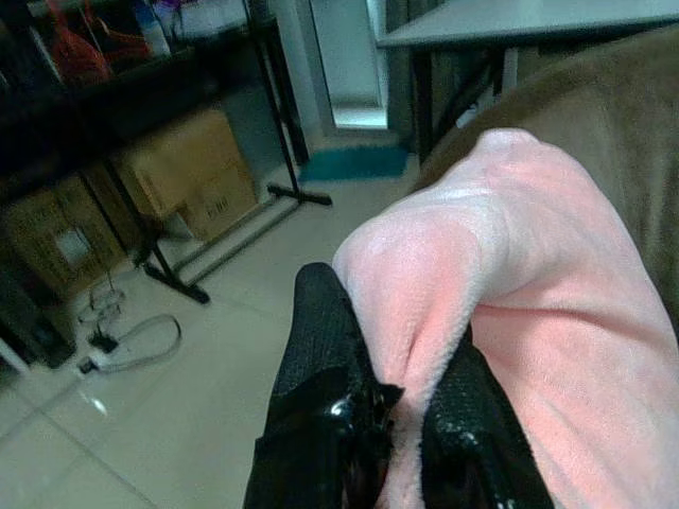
Is pixel (127, 478) nearer the camera than pixel (643, 440), or is it the reverse?
A) pixel (643, 440)
B) pixel (127, 478)
-> A
Is pixel (663, 23) nearer the camera than pixel (543, 328), or is it the reverse?
A) pixel (663, 23)
B) pixel (543, 328)
-> B
Is pixel (619, 452) nearer the camera than pixel (480, 281), or is it the reverse?
A) pixel (480, 281)
B) pixel (619, 452)
-> A
Estimate the distance between the camera and pixel (606, 345).
A) 2 in
B) 4 in
-> B
Kindly provide the distance between pixel (663, 23) and pixel (619, 452).
A) 27 in
B) 61 in
C) 40 in
D) 18 in
-> A
Pixel (127, 478) from pixel (606, 345), distance?
A) 140 in
B) 78 in
C) 44 in
D) 250 in
-> C
Taking depth into account, what's the distance between pixel (480, 281) and pixel (543, 328)?
A) 2 in
B) 5 in
-> A
